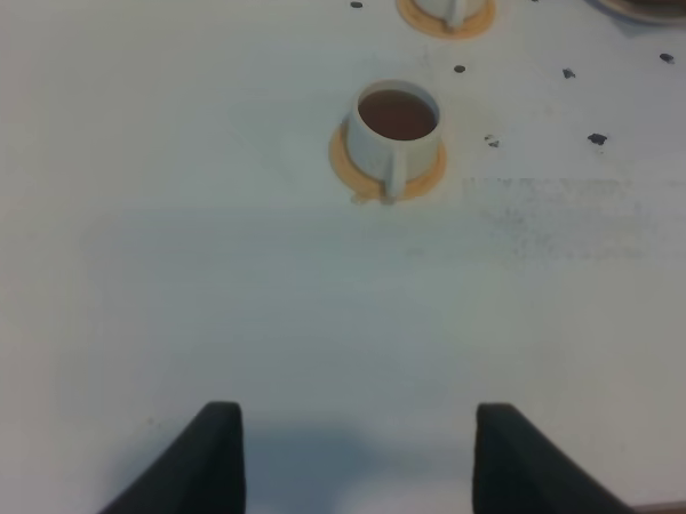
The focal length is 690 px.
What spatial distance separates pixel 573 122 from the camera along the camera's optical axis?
1.421 ft

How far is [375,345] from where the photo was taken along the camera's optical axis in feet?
1.11

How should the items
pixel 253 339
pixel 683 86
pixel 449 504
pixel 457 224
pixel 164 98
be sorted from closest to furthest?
pixel 449 504 → pixel 253 339 → pixel 457 224 → pixel 164 98 → pixel 683 86

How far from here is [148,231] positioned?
0.37m

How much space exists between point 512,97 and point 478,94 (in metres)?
0.02

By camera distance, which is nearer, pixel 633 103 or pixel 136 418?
pixel 136 418

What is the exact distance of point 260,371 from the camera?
0.33 m

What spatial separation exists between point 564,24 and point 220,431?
458mm

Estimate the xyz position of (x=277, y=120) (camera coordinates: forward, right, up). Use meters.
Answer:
(0.417, -0.039, 0.082)

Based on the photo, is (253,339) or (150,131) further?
(150,131)

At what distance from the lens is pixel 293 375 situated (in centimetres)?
32.7

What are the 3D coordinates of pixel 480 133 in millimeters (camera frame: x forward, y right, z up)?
(423, 84, 76)

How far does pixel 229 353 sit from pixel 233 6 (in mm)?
258

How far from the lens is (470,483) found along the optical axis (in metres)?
0.30

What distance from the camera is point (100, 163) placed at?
1.273 ft

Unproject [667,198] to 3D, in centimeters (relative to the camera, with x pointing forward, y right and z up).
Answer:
(40.4, 18.8, 3.4)

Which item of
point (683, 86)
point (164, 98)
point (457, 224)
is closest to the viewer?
point (457, 224)

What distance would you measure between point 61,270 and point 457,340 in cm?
20.0

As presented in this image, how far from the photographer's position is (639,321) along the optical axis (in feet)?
1.17

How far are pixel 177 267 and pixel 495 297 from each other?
164 millimetres

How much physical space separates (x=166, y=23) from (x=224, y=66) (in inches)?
2.18

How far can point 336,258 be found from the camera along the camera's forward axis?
0.36 metres
